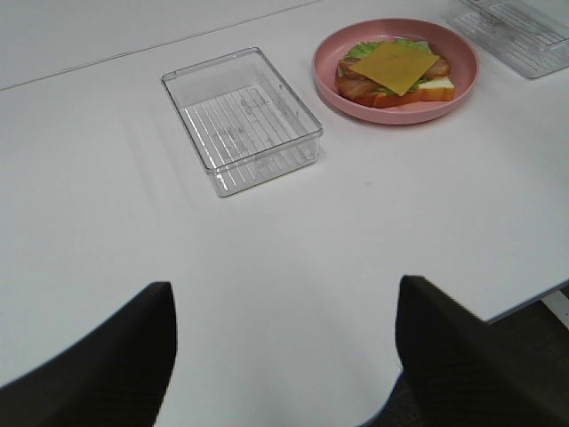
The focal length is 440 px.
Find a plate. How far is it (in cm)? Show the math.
Location: (445, 42)
Edges: (313, 71), (477, 71)
Apparent size = 477 - 313 = 164 px
True size: about 20.4 cm
Depth = focal length * true size / apparent size = 440 * 20.4 / 164 = 54.7 cm
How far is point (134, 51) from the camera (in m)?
0.68
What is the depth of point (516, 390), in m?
0.07
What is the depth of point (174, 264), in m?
0.42
